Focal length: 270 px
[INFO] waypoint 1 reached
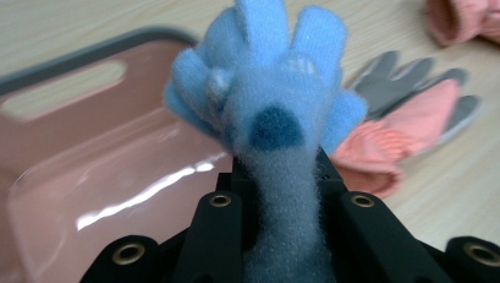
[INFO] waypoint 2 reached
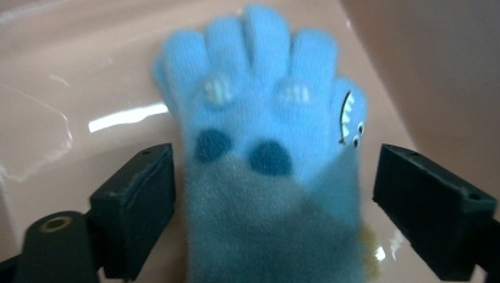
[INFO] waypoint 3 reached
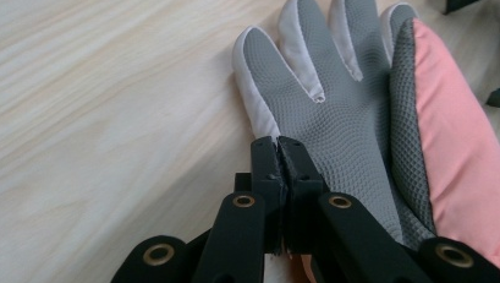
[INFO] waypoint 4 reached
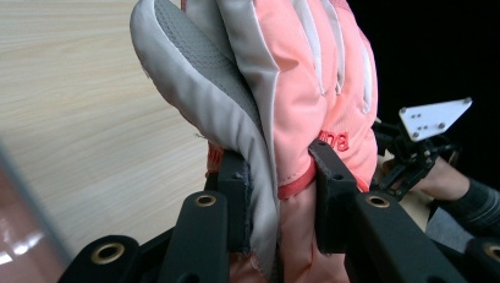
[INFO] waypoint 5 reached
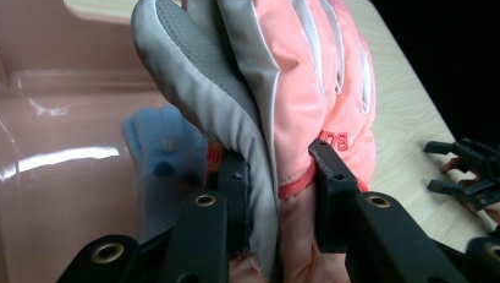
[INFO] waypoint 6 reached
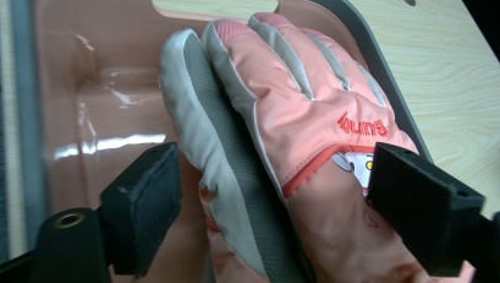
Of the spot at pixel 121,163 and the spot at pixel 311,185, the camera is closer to the spot at pixel 311,185.
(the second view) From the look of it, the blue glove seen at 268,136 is 8.4 centimeters from the camera.
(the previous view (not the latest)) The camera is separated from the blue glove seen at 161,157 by 17.3 centimeters.
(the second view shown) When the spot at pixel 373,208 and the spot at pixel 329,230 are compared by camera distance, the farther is the spot at pixel 373,208.
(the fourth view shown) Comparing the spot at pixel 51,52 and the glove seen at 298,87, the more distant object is the spot at pixel 51,52.
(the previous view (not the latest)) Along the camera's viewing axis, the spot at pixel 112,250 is 5.8 centimeters out.
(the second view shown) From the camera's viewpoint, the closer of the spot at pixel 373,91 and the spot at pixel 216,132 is the spot at pixel 216,132.
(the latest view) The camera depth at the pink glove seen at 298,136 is 9.0 centimeters.
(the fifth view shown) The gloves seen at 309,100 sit 8.4 centimeters from the camera.
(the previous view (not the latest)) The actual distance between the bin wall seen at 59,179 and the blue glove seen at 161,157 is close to 6.3 centimeters.
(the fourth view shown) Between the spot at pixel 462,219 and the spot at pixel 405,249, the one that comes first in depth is the spot at pixel 405,249.
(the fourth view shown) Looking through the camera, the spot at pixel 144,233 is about 23.8 centimeters away.
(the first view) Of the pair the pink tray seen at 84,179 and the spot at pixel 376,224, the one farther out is the pink tray seen at 84,179.
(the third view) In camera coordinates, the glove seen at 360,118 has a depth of 12.1 centimeters.
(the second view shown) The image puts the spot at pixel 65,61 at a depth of 12.2 centimeters.
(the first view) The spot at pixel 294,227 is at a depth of 7.4 centimeters.
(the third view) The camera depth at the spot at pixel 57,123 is 11.9 centimeters.
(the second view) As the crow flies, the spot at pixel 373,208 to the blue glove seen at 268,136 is 6.3 centimeters.
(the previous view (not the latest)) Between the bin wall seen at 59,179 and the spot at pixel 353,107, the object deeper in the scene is the bin wall seen at 59,179.
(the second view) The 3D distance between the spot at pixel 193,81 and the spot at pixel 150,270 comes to 7.7 centimeters.
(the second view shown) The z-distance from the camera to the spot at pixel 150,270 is 10.7 centimeters.
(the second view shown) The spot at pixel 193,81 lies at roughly 9.0 centimeters from the camera.
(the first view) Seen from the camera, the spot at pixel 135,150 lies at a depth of 24.4 centimeters.
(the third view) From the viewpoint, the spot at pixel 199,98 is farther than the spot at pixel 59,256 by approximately 3.4 centimeters.
